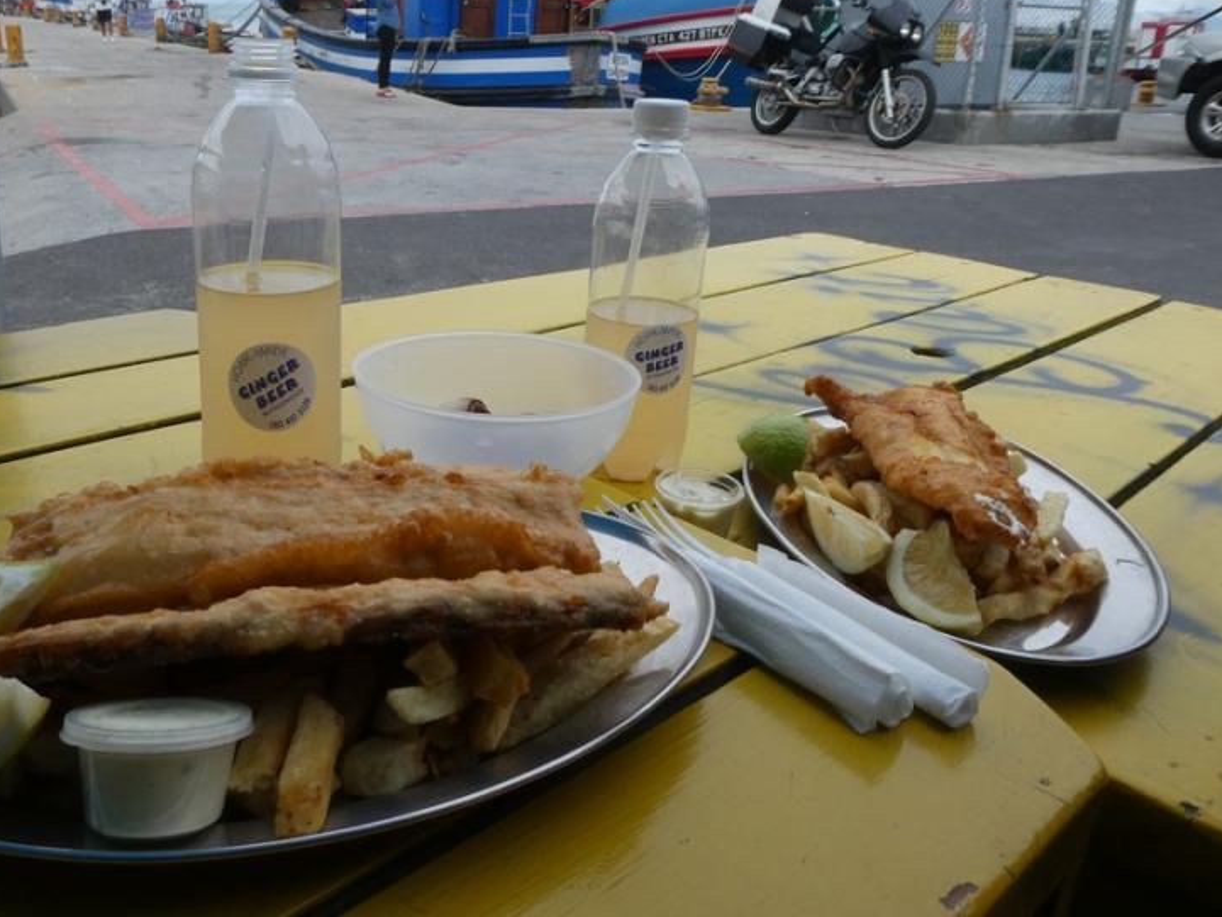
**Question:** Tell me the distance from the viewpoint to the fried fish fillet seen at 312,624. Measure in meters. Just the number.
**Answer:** 0.426

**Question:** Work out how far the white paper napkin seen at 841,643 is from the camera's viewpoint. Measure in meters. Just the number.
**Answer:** 0.522

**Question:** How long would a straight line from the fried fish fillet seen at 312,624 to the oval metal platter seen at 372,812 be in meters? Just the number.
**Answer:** 0.061

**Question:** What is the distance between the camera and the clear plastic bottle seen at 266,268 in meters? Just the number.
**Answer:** 0.663

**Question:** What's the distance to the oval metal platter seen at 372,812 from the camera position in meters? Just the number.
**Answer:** 0.428

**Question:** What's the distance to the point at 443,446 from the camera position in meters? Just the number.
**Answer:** 0.623

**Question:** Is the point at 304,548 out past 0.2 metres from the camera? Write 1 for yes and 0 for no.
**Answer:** 1

